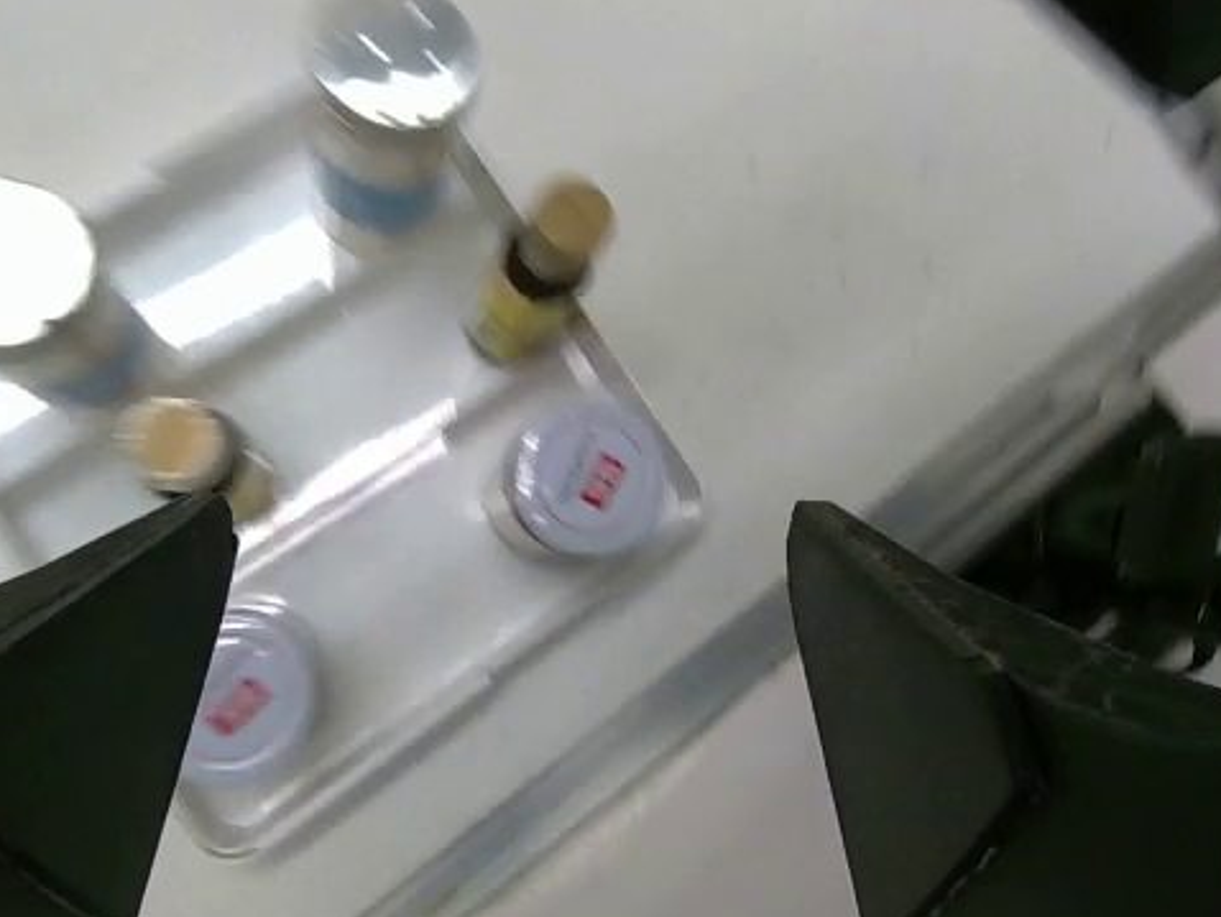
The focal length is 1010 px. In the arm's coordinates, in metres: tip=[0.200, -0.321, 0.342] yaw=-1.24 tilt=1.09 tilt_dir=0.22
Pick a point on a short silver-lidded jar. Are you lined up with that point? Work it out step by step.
Short silver-lidded jar: pixel (392, 60)
Where the gripper would land, going straight down: (384, 576)
Offset right in the image ≈ -0.011 m
Offset up in the image ≈ 0.172 m
Image right, in the arm's axes = (cos(yaw), sin(yaw)) = (cos(-1.24), sin(-1.24)) = (0.325, -0.946)
Image up, in the arm's axes = (-sin(yaw), cos(yaw)) = (0.946, 0.325)
Move = offset right × image right + offset up × image up = -0.011 × (0.325, -0.946) + 0.172 × (0.946, 0.325) = (0.159, 0.066) m
Goal = tip + move = (0.200, -0.321) + (0.159, 0.066) = (0.359, -0.255) m
Length of the move = √(0.159² + 0.066²) = 0.172 m
Lined up (within 0.02 m)? 0.172 ≥ 0.02, so no
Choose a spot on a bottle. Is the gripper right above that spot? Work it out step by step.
Bottle: pixel (527, 295)
Where the gripper would land, going straight down: (384, 576)
Offset right in the image ≈ 0.046 m
Offset up in the image ≈ 0.105 m
Image right, in the arm's axes = (cos(yaw), sin(yaw)) = (cos(-1.24), sin(-1.24)) = (0.325, -0.946)
Image up, in the arm's axes = (-sin(yaw), cos(yaw)) = (0.946, 0.325)
Move = offset right × image right + offset up × image up = 0.046 × (0.325, -0.946) + 0.105 × (0.946, 0.325) = (0.114, -0.009) m
Goal = tip + move = (0.200, -0.321) + (0.114, -0.009) = (0.314, -0.330) m
Length of the move = √(0.114² + (-0.009)²) = 0.114 m
Lined up (within 0.02 m)? 0.114 ≥ 0.02, so no
